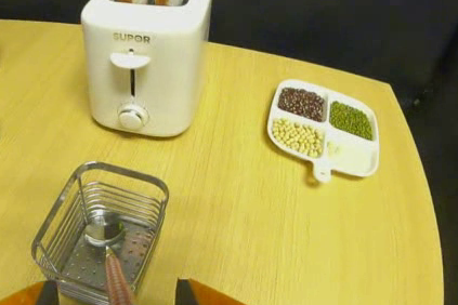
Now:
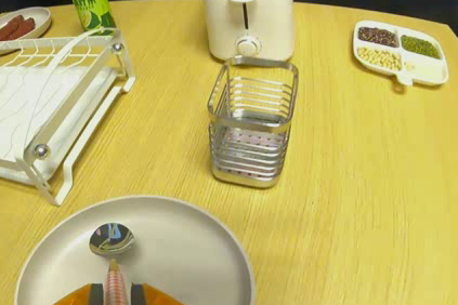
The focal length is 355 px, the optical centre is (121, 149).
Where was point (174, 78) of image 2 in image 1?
[44, 142]
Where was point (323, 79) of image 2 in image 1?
[220, 159]
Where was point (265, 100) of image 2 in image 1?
[132, 201]
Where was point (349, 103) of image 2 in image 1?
[244, 199]
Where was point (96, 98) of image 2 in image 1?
out of view
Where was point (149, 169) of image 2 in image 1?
out of view
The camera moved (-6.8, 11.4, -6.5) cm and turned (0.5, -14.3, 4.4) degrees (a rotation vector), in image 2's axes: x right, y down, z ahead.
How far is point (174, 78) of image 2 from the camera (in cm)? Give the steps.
Same point in image 1: (44, 142)
Lens distortion: too large to triangulate
Depth by eye ~ 49.6 cm
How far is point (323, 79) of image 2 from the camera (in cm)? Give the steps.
Same point in image 1: (220, 159)
Lens distortion: too large to triangulate
Depth by eye ~ 41.2 cm
